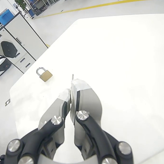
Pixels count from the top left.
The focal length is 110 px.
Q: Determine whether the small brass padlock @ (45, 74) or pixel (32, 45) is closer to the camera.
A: I'd say the small brass padlock @ (45, 74).
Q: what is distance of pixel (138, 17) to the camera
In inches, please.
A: Around 16.7 in.
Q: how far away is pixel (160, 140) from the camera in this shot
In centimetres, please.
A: I'd estimate 18.6 cm.
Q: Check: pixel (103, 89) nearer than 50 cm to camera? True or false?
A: true
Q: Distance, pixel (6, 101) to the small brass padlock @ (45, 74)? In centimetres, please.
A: Best guess: 215.8 cm.
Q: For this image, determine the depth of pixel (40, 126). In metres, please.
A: Approximately 0.082 m.
